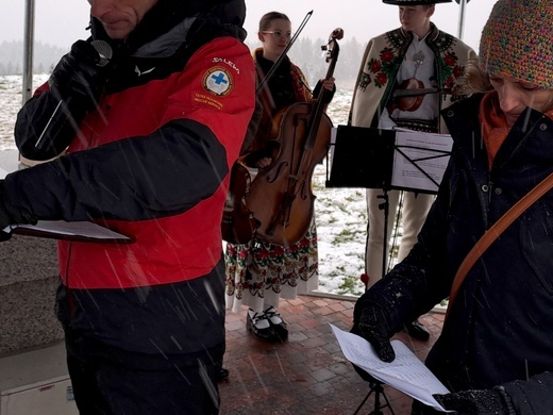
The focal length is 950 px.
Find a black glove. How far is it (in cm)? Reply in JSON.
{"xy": [472, 413], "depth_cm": 166.9}
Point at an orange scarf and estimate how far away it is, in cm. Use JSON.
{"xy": [503, 129], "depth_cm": 195.6}
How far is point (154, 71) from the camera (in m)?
2.121
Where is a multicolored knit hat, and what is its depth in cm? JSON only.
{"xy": [546, 32], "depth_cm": 182.7}
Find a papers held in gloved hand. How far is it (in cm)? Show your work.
Location: (70, 231)
Edges: (5, 228), (133, 239)
Span in pixels = sqrt((133 - 5)^2 + (239 - 228)^2) = 128 px
Actual span ≈ 27.3 cm
Distance from the camera = focal length * actual span / span in pixels = 950 * 27.3 / 128 = 202.6 cm
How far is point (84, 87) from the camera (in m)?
2.189
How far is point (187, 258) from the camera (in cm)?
215.9
